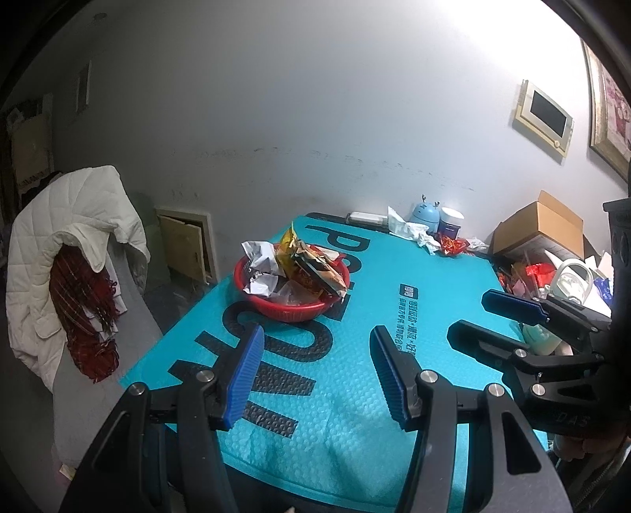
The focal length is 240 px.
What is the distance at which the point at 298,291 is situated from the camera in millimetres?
330

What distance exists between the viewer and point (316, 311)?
32.4 cm

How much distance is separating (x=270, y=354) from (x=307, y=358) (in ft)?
0.160

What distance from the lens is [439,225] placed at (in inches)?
24.71

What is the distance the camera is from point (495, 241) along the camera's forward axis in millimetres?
598

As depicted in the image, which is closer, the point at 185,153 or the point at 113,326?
the point at 113,326

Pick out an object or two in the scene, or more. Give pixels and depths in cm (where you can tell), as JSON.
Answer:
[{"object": "red basket", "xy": [276, 307], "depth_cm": 30.5}, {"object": "white quilted jacket", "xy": [71, 221]}, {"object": "turquoise mat", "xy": [355, 394], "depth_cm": 26.5}, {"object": "red plaid scarf", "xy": [89, 304]}]

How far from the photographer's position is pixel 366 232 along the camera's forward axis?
64.8 cm

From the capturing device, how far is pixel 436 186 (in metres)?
0.622

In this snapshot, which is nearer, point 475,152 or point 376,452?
point 376,452

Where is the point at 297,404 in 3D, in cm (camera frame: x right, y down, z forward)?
(-1.9, 15.9, 24.8)

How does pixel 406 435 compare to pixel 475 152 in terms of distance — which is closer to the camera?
pixel 406 435

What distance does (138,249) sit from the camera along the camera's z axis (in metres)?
0.549

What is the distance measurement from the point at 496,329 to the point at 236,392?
0.469 metres

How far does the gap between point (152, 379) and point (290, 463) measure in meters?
0.192

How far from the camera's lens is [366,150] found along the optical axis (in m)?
0.638

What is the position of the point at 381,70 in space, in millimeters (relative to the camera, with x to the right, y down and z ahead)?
(189, -553, 494)

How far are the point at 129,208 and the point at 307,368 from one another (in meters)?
0.595
